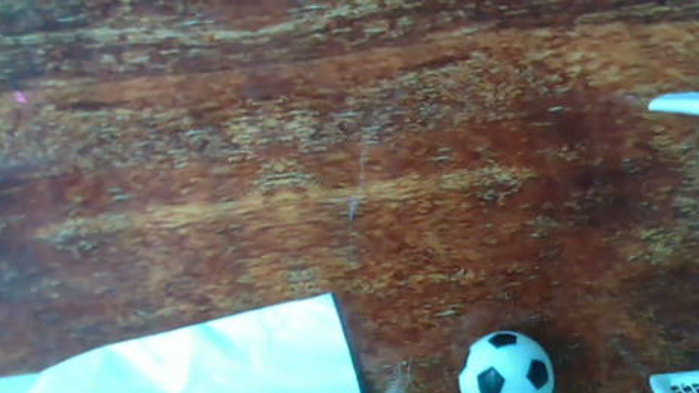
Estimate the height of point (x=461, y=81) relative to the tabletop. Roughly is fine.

Its height is 0 cm.

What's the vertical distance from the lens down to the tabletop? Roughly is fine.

The camera is at 26 cm.

